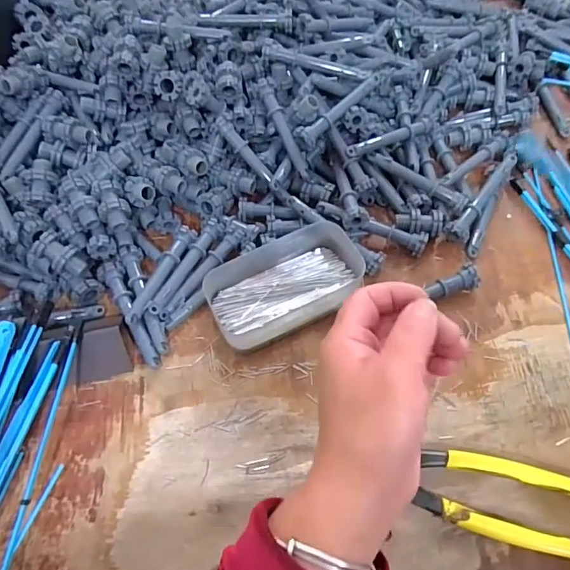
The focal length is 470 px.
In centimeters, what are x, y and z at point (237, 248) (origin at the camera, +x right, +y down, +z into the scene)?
(-3.9, -3.0, 39.2)

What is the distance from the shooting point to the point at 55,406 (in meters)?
0.32

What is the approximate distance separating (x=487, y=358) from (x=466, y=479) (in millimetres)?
91

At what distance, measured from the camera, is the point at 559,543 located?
0.28 metres

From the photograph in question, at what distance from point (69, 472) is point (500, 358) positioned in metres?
0.32

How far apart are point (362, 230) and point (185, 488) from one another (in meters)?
0.24

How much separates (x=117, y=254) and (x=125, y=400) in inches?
4.61

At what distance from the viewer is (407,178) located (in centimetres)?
42.2

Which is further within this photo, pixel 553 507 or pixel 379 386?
pixel 553 507

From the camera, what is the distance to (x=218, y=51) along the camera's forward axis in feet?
1.43

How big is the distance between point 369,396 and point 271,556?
0.09 m

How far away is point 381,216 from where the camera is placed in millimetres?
423

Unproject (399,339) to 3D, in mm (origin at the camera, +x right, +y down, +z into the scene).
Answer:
(58, 27, 237)

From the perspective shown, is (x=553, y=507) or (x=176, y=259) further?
(x=176, y=259)

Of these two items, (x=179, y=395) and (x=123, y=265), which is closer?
(x=179, y=395)

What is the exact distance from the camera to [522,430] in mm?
326

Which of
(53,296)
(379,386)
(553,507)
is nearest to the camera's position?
(379,386)

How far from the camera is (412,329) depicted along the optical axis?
0.786ft

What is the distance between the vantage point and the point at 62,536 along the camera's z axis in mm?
297

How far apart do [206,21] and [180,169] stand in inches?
6.69

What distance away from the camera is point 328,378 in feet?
0.78

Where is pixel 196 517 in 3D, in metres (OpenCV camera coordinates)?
(-0.057, 0.149, 0.302)

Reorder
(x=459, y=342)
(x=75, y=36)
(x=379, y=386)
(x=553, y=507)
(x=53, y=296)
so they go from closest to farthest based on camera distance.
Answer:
(x=379, y=386), (x=459, y=342), (x=553, y=507), (x=53, y=296), (x=75, y=36)
